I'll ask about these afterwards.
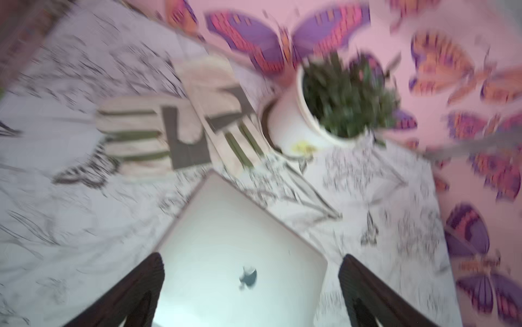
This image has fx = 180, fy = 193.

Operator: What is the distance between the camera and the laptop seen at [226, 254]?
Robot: approximately 316 millimetres
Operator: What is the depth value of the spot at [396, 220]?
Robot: approximately 521 millimetres
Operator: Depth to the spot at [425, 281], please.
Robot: approximately 498 millimetres
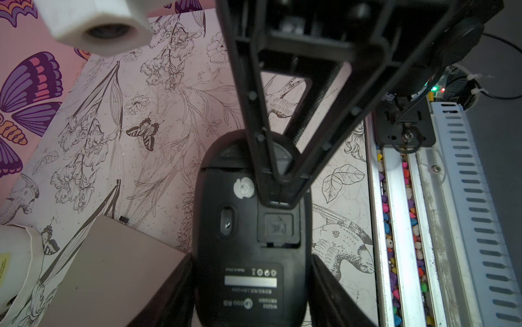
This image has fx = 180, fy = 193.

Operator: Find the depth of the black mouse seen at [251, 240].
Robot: approximately 81 millimetres
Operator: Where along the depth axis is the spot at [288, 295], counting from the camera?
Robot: approximately 79 millimetres
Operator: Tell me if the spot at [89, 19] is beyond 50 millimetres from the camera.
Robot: yes
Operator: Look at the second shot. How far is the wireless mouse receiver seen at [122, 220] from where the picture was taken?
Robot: approximately 309 millimetres
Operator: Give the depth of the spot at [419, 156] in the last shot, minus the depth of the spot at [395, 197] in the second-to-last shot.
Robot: -287 millimetres
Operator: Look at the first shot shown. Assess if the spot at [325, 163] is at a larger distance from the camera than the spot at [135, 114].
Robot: yes
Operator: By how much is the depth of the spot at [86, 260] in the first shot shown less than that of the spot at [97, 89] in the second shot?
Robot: 214 millimetres
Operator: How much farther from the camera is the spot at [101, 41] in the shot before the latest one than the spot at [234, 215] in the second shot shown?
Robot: 253 millimetres
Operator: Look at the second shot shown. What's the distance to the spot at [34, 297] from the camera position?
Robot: approximately 295 millimetres
